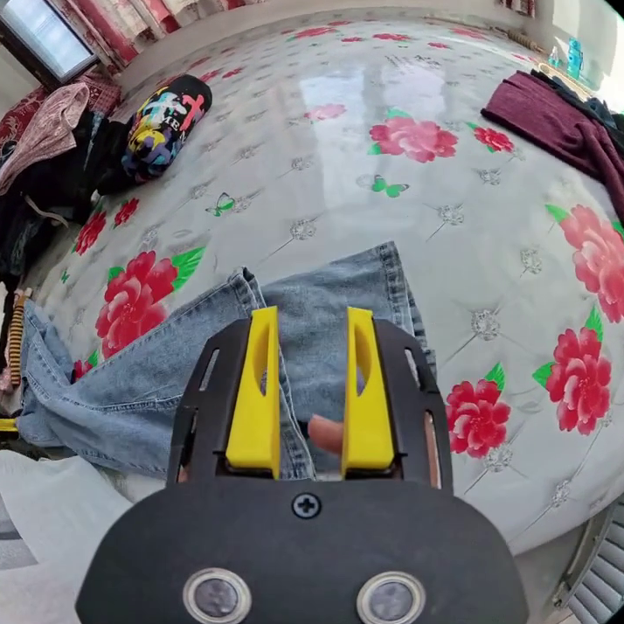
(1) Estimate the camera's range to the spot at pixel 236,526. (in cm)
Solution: 3.8 cm.
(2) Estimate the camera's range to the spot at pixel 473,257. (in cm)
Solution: 27.8 cm.
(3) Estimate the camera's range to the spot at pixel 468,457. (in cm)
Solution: 20.9 cm.
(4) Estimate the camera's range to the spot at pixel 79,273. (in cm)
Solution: 45.9 cm.
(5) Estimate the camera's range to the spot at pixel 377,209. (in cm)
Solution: 32.5 cm.
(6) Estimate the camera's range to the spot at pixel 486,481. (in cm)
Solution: 19.0 cm.
